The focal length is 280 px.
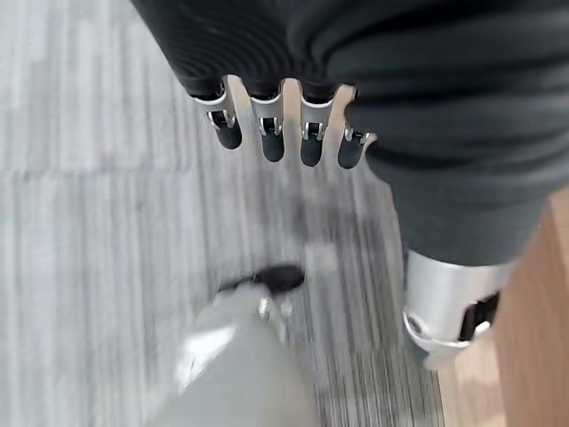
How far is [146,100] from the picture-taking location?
0.523 meters

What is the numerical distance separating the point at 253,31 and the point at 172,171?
20.08 inches

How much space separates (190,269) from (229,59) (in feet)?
1.582

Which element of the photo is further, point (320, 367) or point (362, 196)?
point (362, 196)

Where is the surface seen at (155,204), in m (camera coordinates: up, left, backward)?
(0.044, 0.249, -0.508)

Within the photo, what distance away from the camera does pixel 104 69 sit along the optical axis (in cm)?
51.4

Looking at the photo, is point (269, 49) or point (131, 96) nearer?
point (269, 49)

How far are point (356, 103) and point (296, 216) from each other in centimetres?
50.4

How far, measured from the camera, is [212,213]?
20.82 inches

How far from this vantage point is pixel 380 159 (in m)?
0.065

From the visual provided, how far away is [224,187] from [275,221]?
0.388 ft

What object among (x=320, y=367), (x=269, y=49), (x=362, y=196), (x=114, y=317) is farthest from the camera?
(x=362, y=196)

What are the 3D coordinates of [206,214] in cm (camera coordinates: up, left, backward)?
(2.6, 16.1, -52.6)

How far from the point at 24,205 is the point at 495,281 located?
63.2cm

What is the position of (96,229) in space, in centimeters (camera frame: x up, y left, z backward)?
(-0.1, 33.8, -48.3)

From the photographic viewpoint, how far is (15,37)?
488 mm

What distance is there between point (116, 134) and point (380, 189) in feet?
1.745

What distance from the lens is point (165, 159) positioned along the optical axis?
1.705ft

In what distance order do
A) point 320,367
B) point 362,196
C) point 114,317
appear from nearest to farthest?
point 114,317 → point 320,367 → point 362,196

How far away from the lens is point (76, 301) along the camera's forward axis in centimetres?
46.3

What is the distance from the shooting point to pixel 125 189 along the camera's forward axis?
19.68 inches

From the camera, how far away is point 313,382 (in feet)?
1.746

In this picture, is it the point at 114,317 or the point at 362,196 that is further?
the point at 362,196
